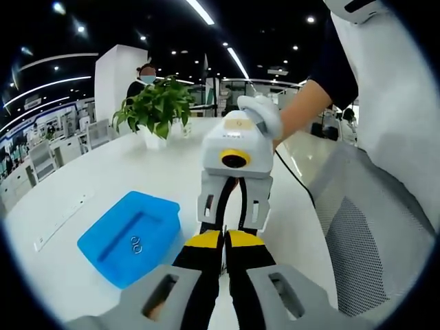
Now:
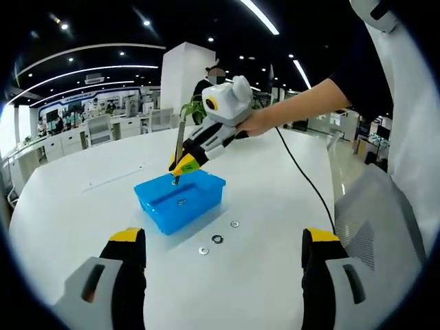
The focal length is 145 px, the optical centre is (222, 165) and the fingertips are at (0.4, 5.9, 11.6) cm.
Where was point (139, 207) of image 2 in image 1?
[90, 265]
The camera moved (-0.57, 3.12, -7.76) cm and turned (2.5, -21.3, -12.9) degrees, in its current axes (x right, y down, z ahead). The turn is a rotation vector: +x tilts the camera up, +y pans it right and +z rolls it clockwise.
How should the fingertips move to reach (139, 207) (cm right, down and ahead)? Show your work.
In image 1: (90, 265)
Lens distortion: too large to triangulate
Depth by eye ≈ 27.9 cm
Right of the camera ≈ -18.9 cm
Down from the camera ≈ 9.5 cm
Offset = (right, down, depth) − fingertips = (-18.9, 9.5, 27.9) − (0.4, 5.9, 11.6) = (-19.3, 3.6, 16.3) cm
Would closing now pinch that exact spot? no
